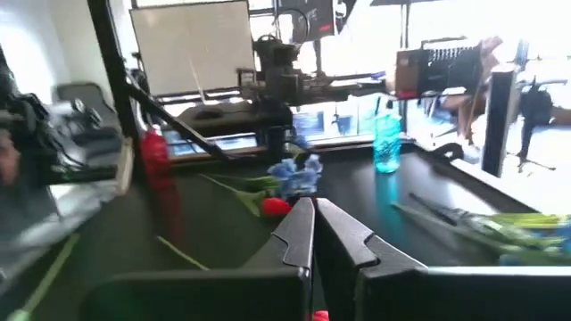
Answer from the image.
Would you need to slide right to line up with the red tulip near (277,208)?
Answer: No.
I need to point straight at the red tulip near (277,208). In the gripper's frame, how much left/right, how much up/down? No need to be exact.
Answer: Left: 3 cm, down: 18 cm.
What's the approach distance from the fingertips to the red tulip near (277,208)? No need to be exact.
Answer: 32 cm.
